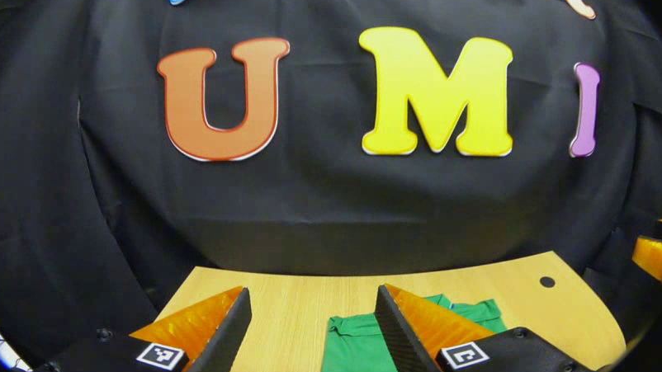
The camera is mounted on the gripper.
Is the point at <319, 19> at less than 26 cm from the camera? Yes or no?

No.

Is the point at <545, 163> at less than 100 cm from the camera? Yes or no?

Yes.

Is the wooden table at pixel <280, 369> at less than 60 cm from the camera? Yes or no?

Yes.

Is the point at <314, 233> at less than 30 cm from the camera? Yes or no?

No.

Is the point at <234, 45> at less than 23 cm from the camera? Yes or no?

No.

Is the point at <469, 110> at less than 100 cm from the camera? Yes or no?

Yes.

